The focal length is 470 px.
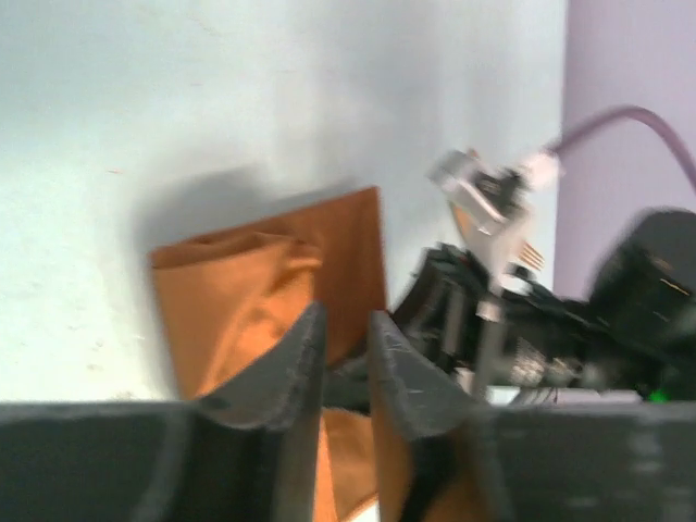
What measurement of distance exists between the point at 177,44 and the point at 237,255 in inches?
3.88

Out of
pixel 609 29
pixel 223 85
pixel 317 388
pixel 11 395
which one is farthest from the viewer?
pixel 609 29

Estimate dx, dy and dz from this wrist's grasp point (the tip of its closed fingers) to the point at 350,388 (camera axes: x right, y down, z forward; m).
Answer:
(0.002, 0.060, 0.137)

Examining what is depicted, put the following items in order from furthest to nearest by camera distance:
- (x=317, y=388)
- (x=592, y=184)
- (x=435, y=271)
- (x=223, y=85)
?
(x=592, y=184) > (x=435, y=271) > (x=223, y=85) > (x=317, y=388)

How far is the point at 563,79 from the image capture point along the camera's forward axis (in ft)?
2.07

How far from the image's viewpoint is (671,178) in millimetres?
584

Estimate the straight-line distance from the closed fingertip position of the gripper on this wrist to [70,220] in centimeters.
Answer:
12.1

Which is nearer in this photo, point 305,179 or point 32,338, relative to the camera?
point 32,338

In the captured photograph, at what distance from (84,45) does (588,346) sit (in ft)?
0.94

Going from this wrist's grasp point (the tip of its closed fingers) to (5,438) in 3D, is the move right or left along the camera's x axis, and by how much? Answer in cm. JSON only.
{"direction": "left", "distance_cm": 2.4}

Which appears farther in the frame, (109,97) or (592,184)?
(592,184)

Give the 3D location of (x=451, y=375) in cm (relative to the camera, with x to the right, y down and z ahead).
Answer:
(5.8, 6.4, 26.1)

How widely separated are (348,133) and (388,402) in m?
0.25

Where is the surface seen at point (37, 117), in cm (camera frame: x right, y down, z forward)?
(-11.5, -5.3, 17.2)

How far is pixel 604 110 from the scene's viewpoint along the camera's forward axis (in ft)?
1.99

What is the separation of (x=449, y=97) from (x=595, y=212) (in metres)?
0.38

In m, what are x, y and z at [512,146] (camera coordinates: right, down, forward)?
(0.180, -0.125, 0.509)

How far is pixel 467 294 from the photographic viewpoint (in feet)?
0.82

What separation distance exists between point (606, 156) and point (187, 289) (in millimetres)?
607

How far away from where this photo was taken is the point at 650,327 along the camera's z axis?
0.753 ft

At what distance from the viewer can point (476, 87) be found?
0.43 metres

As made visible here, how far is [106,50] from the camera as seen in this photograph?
187 mm

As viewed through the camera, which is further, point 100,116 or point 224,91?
point 224,91

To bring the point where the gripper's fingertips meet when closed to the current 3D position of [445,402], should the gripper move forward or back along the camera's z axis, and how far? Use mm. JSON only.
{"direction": "back", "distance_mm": 74}

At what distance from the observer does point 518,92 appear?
0.50 metres

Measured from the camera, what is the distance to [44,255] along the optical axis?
0.18 metres

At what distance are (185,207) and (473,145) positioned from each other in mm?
302
